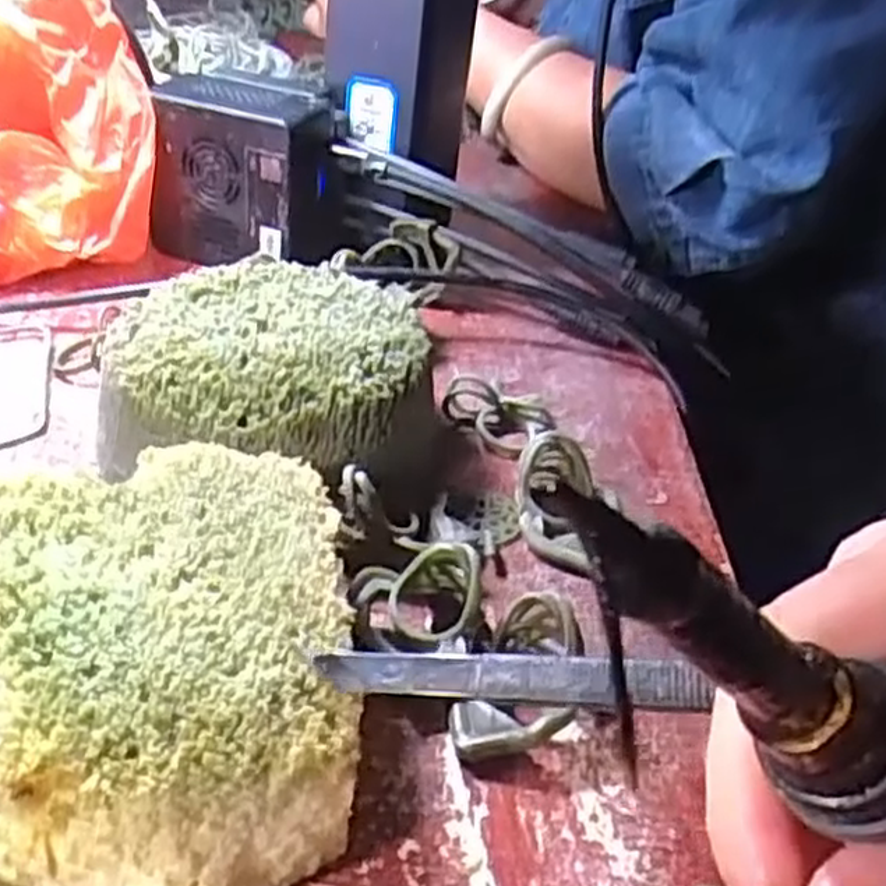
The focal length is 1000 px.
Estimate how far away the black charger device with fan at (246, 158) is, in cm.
43.9
